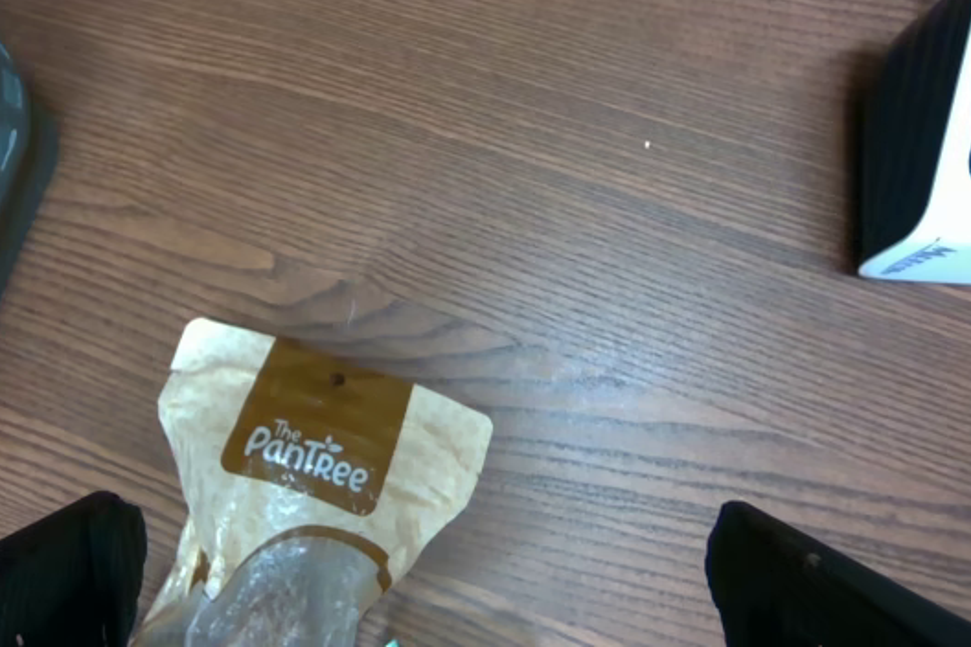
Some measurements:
<question>Camera view: the brown Pantree pouch at [330, 454] left or right of the gripper? Use a full sentence.</question>
<answer>The brown Pantree pouch at [330, 454] lies to the gripper's left.</answer>
<question>Give the along-axis distance from the fingertip plane to the brown Pantree pouch at [330, 454]. Use a full sentence.</question>
<answer>Along the tool axis, the brown Pantree pouch at [330, 454] sits beyond the tool tip by 5.1in.</answer>
